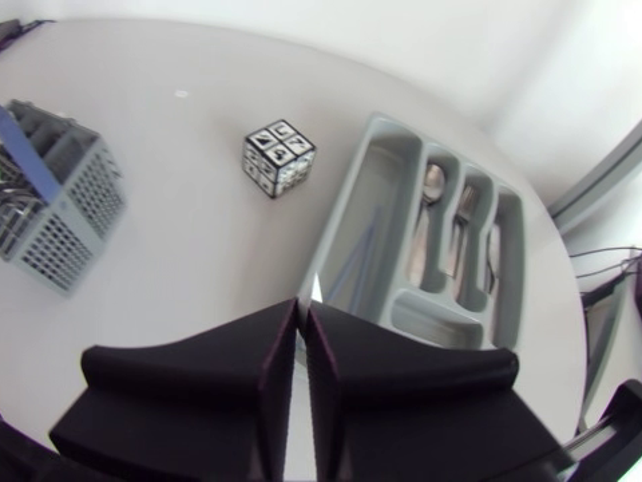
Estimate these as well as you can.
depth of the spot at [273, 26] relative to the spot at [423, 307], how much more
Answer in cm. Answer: by 22.4 centimetres
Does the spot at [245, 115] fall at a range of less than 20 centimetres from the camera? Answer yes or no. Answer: No
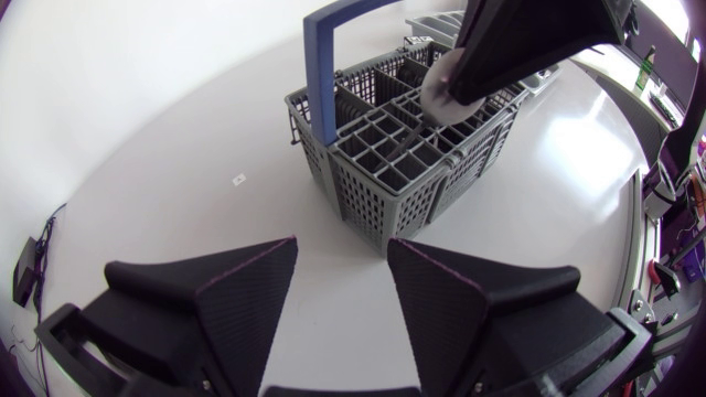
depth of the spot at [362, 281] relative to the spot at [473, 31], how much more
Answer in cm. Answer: by 15.8 centimetres
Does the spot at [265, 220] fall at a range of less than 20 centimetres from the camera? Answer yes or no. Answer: No
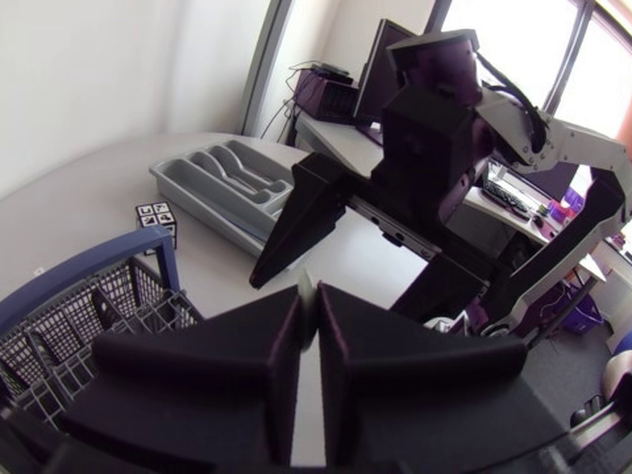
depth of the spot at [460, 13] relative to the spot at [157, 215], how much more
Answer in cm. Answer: by 113.2 centimetres
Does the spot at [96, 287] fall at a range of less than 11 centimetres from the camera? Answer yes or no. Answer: No
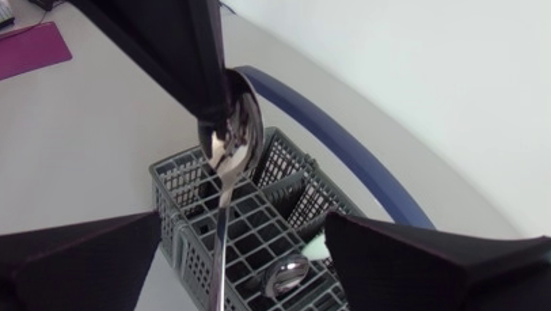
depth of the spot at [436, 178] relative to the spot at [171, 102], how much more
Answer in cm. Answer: by 7.7 centimetres
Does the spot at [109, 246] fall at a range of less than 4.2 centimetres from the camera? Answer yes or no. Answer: No
